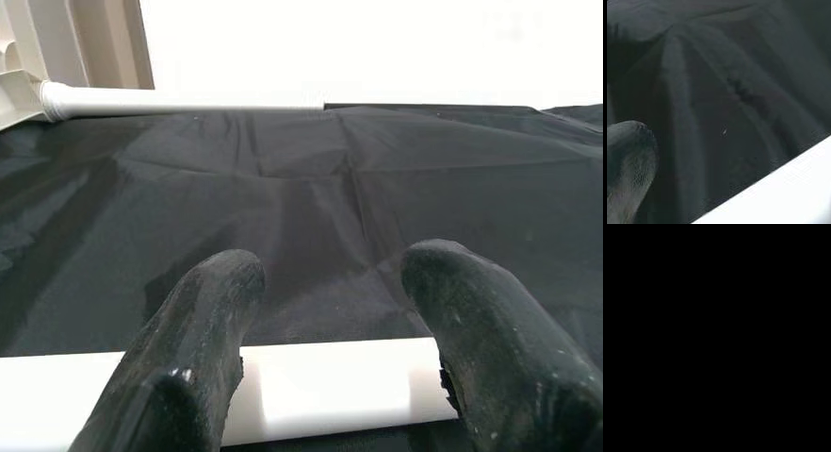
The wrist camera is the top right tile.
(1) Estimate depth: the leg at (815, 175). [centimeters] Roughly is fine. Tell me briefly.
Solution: Seen from the camera, the leg at (815, 175) lies at a depth of 14 cm.
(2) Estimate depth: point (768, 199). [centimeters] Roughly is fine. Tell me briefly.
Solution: Seen from the camera, point (768, 199) lies at a depth of 14 cm.
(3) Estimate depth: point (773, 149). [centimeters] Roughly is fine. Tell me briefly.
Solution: Seen from the camera, point (773, 149) lies at a depth of 20 cm.
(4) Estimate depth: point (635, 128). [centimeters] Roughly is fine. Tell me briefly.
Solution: Seen from the camera, point (635, 128) lies at a depth of 9 cm.
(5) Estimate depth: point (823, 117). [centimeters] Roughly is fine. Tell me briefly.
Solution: Seen from the camera, point (823, 117) lies at a depth of 20 cm.
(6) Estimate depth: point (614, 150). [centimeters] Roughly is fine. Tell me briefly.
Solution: Seen from the camera, point (614, 150) lies at a depth of 8 cm.
